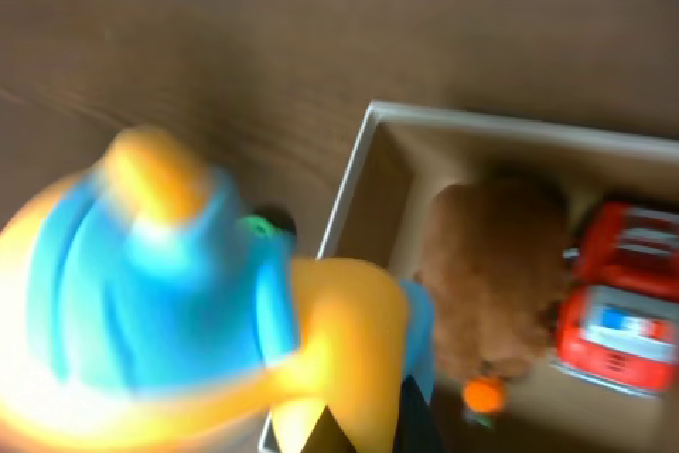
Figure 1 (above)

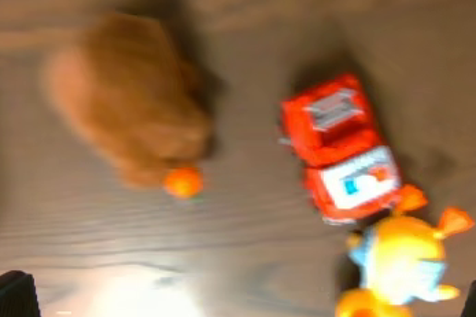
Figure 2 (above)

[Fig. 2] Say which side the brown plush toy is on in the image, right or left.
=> Left.
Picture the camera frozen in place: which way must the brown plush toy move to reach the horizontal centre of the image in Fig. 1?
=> Left.
